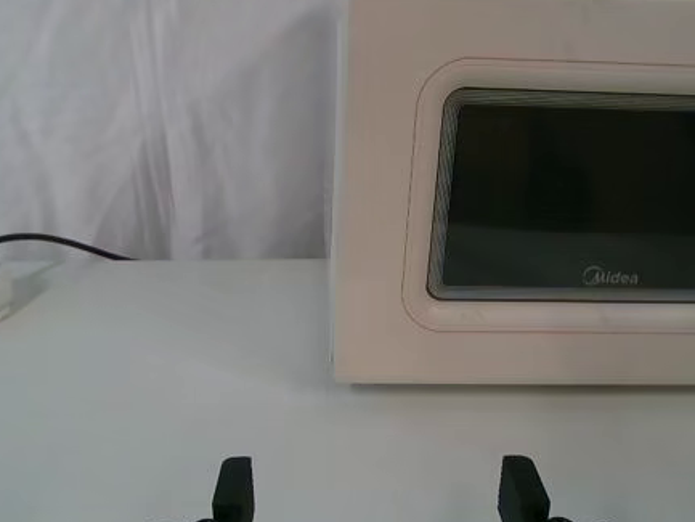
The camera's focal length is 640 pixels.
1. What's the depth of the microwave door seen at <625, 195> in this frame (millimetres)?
Roughly 365 millimetres.
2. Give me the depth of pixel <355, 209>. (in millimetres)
351 millimetres.
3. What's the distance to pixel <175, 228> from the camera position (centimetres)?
Somewhere near 67.2 centimetres.
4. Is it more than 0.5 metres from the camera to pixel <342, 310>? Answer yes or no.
no
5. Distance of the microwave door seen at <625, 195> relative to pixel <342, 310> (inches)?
It comes to 6.9 inches.
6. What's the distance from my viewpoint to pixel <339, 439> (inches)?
About 14.6 inches.
